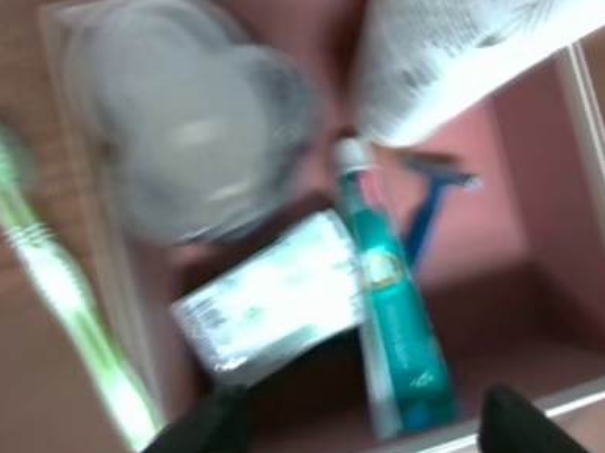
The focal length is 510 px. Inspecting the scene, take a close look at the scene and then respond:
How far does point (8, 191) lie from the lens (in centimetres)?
27.5

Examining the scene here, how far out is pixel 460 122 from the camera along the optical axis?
0.28 metres

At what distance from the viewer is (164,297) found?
24.0cm

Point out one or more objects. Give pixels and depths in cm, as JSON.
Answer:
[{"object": "green-and-white carton", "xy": [272, 311], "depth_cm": 24.8}, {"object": "teal tube", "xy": [393, 308], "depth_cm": 22.2}, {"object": "green toothbrush", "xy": [58, 286], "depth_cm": 26.9}, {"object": "white tube", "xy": [504, 27], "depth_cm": 11.8}, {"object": "blue razor", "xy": [429, 205], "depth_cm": 27.6}]

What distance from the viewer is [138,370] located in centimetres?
18.9

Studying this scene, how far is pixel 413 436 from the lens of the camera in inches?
7.71

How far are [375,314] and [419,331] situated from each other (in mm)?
21

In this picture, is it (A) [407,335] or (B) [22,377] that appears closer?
(A) [407,335]

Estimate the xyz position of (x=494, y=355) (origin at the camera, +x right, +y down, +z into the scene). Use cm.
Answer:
(10.6, 7.1, 26.9)

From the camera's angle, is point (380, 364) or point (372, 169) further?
point (372, 169)

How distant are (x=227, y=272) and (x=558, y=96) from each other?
16.9cm

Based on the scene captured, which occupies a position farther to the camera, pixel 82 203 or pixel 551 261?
pixel 82 203

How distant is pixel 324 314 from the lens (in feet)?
0.82

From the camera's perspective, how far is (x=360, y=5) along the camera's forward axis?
9.07 inches

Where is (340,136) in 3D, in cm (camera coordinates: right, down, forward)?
(2.1, -4.9, 27.8)

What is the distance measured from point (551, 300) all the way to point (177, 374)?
0.19m

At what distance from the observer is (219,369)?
0.815 feet

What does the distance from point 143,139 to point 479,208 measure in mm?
186
